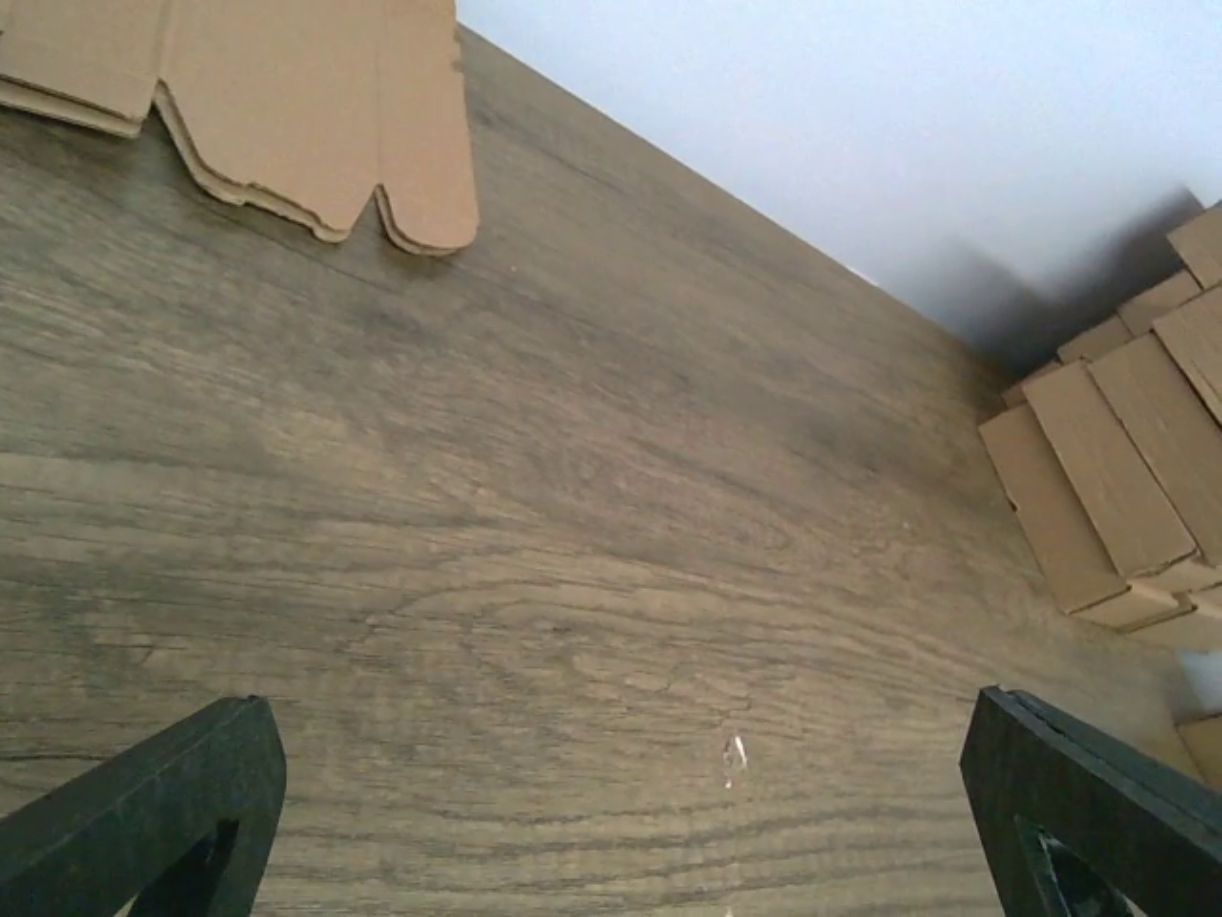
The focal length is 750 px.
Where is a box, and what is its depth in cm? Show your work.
Position in the image: (1089, 591)
Opposite edges: (982, 425), (1134, 626)
Size in the image = √((1134 - 982)² + (626 - 425)²) = 252 px
Physical size ≈ 20.4 cm
Depth = focal length × physical size / size in the image = 750 × 20.4 / 252 = 60.7 cm
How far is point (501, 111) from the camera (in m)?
0.453
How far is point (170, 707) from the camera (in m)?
0.195
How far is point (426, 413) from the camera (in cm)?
29.8
